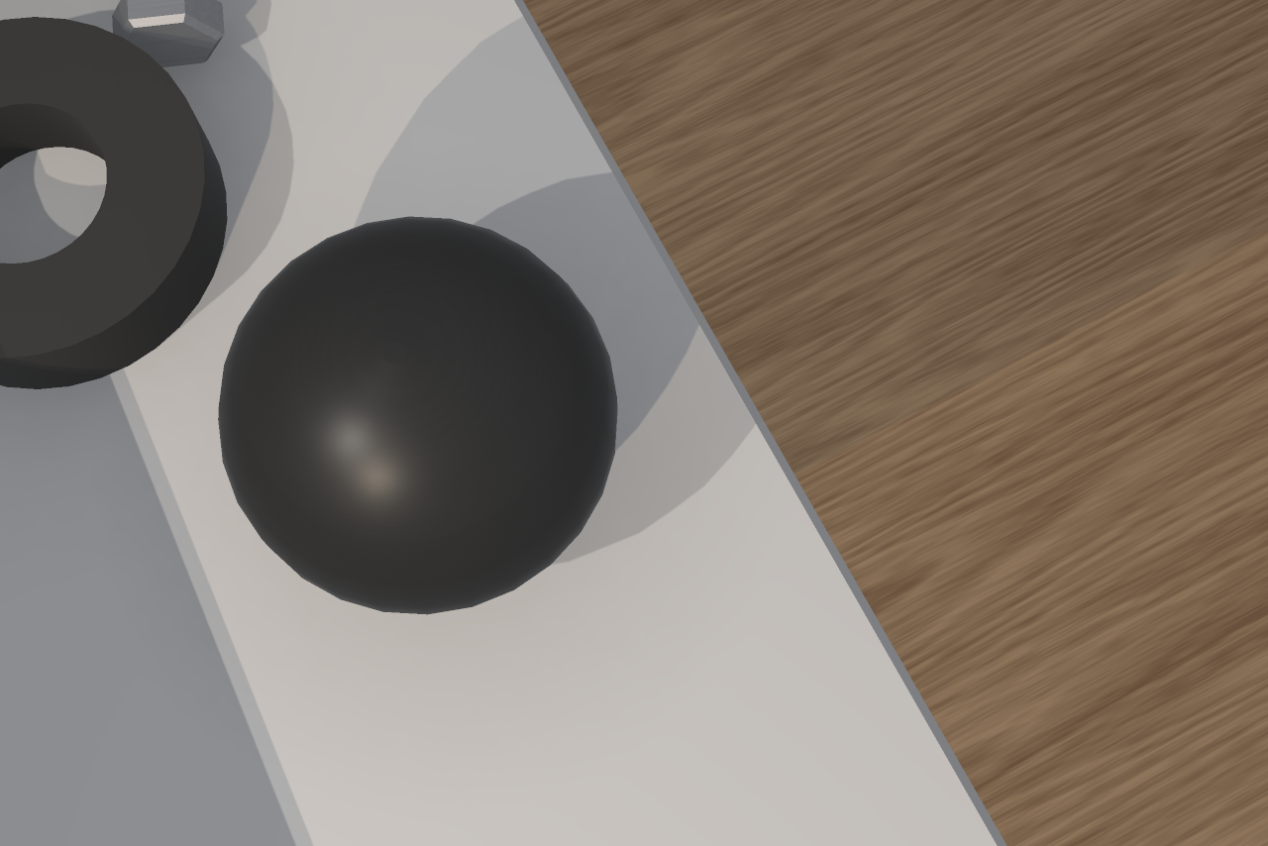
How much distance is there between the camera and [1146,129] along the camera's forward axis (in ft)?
4.439

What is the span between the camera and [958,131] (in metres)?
1.353

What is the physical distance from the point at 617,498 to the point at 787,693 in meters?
0.047

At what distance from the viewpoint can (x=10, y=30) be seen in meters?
0.336

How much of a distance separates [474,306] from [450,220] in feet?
0.089

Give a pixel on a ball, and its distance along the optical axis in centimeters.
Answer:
(417,415), 26.6 centimeters

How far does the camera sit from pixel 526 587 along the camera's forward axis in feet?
1.068

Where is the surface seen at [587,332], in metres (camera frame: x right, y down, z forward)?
(-0.008, -0.015, 0.289)

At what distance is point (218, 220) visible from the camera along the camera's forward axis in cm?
33.9

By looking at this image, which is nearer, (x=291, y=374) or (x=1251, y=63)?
(x=291, y=374)

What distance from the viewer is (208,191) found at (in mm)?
330

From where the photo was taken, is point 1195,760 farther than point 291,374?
Yes

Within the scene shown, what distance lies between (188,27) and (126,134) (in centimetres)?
2.6

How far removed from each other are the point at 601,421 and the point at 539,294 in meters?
0.023

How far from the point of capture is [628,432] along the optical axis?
33.4 cm

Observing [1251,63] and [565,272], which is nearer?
[565,272]

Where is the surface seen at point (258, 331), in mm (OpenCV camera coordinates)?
(-59, -14, 280)

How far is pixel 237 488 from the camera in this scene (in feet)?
0.937
